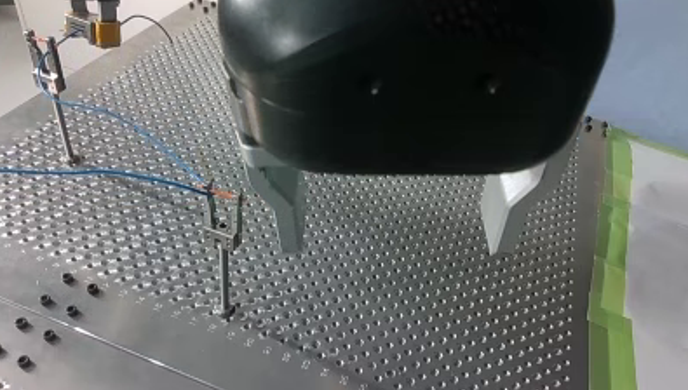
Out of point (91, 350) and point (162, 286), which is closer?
point (91, 350)

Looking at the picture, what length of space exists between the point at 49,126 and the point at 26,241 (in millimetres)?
212

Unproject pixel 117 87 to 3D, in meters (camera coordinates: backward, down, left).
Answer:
(-0.813, -0.161, 0.341)

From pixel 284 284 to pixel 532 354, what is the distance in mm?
275

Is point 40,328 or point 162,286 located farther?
point 162,286

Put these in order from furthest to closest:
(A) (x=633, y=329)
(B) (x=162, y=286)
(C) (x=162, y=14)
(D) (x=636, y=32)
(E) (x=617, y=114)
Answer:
(C) (x=162, y=14), (E) (x=617, y=114), (D) (x=636, y=32), (A) (x=633, y=329), (B) (x=162, y=286)

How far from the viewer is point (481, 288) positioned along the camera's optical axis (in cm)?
61.6

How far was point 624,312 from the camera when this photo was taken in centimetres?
62.0

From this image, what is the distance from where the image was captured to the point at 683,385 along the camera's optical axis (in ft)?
1.83

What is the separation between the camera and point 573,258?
0.68 meters

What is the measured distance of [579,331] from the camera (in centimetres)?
58.9

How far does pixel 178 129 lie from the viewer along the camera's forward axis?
757 millimetres

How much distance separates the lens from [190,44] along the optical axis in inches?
37.10

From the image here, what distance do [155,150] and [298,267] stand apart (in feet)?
0.89

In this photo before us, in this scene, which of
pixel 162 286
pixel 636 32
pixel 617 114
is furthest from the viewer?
pixel 617 114

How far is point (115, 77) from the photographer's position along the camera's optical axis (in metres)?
0.83

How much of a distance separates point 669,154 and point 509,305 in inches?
20.73

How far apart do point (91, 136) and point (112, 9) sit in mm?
172

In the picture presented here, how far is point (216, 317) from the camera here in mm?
537

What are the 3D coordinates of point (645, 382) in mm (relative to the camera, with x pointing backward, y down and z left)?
(-552, 198, -319)

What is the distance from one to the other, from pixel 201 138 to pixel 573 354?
0.55 meters

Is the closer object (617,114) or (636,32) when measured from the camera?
(636,32)

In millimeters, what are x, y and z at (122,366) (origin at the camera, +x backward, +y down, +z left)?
(-485, 156, 201)
